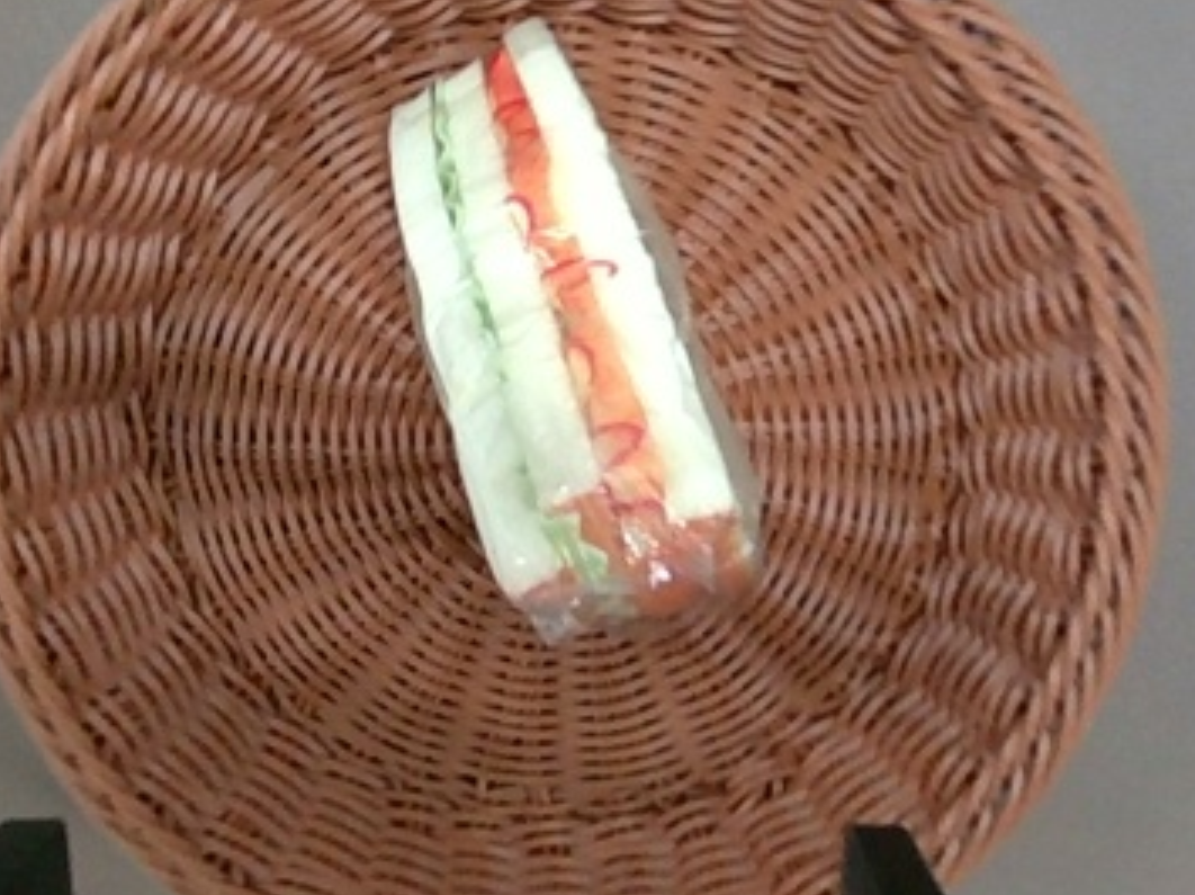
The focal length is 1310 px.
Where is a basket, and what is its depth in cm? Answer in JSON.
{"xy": [146, 444], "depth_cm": 35.7}
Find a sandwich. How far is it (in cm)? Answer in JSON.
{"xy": [565, 339], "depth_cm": 25.3}
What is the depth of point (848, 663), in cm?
36.0
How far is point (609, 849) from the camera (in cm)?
35.9
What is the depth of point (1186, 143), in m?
0.35
